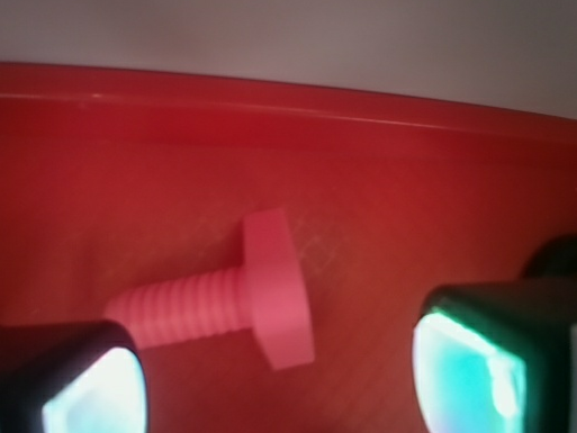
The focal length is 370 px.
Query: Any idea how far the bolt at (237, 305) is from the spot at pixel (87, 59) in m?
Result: 0.086m
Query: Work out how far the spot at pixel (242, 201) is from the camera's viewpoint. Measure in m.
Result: 0.128m
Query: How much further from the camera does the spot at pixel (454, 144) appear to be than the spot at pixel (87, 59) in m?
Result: 0.035m
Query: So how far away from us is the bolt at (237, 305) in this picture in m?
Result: 0.106m
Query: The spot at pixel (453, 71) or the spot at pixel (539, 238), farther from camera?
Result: the spot at pixel (539, 238)
